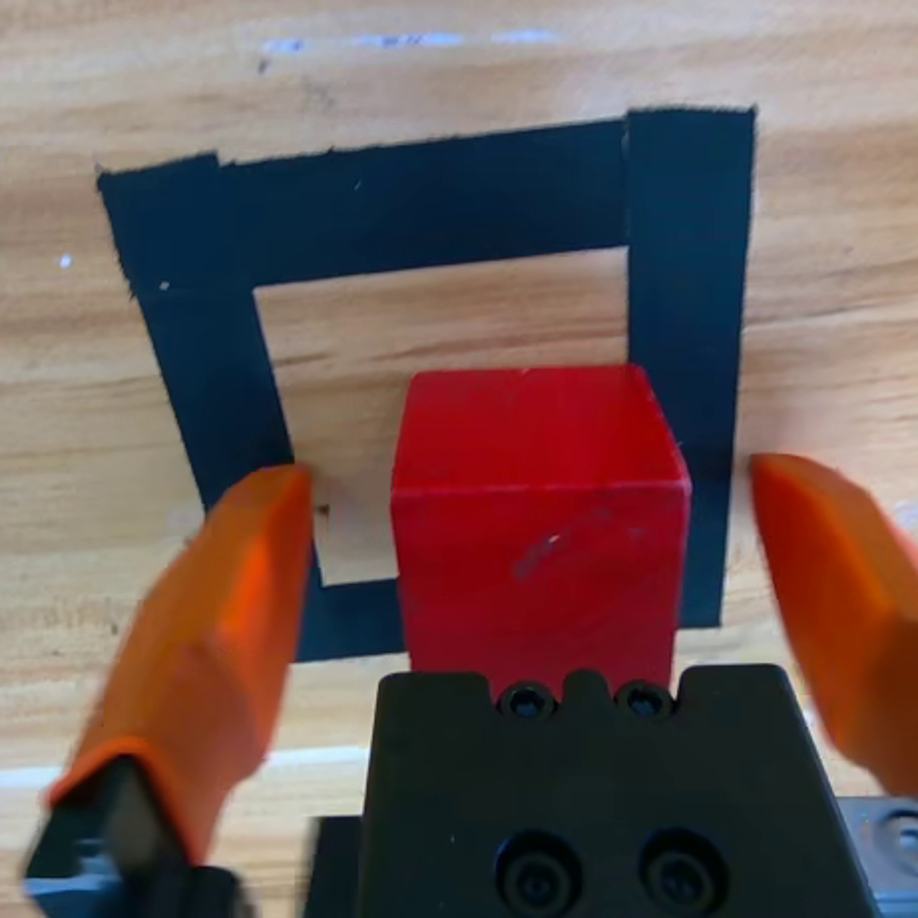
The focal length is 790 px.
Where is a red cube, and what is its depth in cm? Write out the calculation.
Location: (536, 526)
Edges: (396, 534), (686, 525)
Apparent size = √((686 − 396)² + (534 − 525)²) = 290 px
Actual size ≈ 3.9 cm
Distance = focal length × actual size / apparent size = 790 × 3.9 / 290 = 10.6 cm
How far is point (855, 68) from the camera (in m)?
0.12
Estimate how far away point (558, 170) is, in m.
0.12
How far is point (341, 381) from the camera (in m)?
0.14
